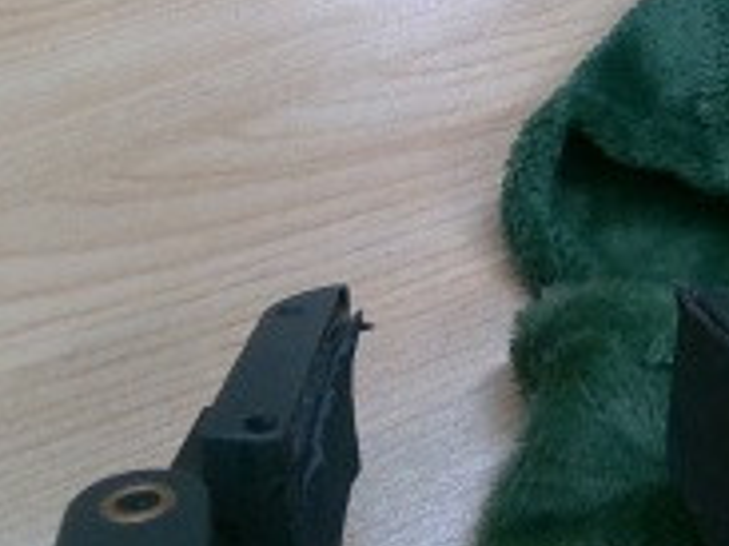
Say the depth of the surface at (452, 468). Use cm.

13.4 centimetres.

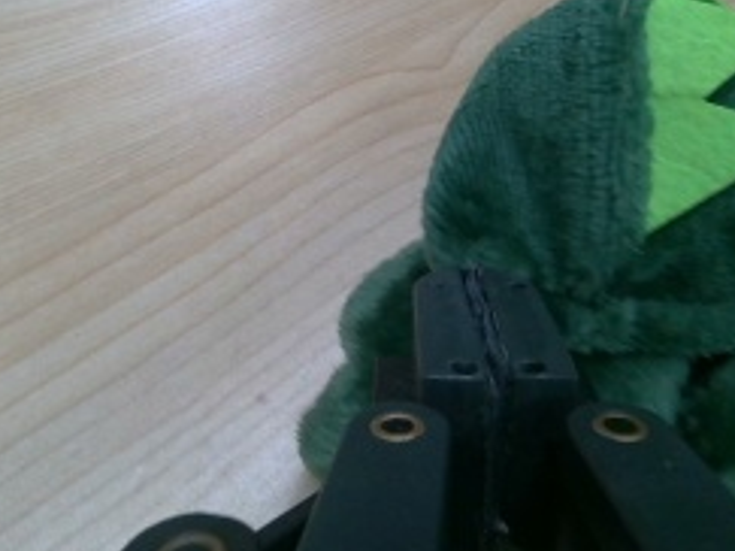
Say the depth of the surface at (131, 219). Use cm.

18.7 centimetres.

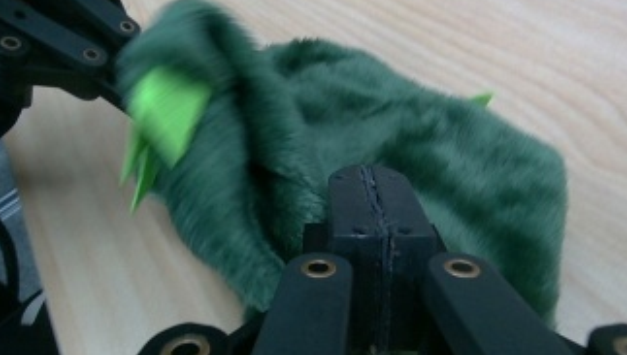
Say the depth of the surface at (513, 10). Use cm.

23.8 centimetres.

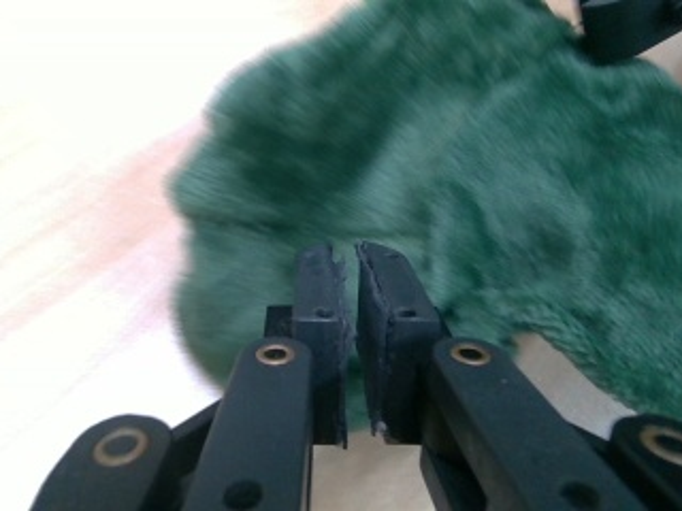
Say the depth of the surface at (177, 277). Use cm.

14.8 centimetres.

